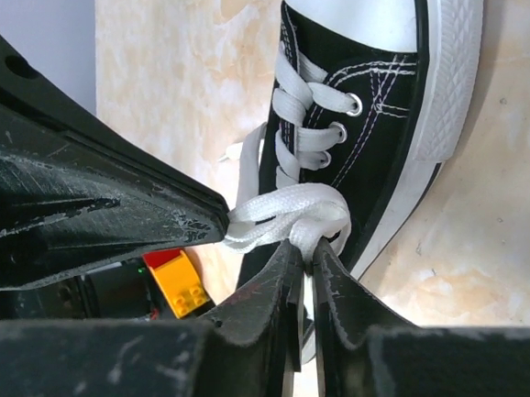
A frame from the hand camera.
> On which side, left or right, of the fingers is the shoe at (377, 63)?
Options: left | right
right
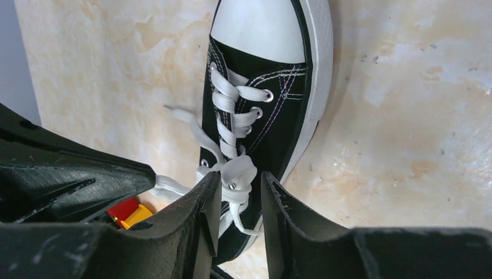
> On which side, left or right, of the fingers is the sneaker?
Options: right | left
right
